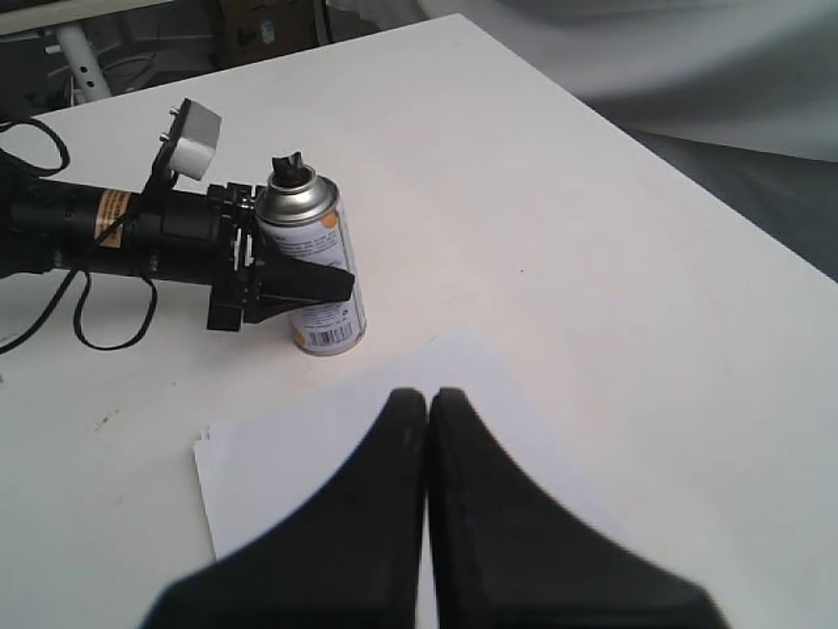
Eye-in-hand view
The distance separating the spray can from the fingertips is 32.5 cm.
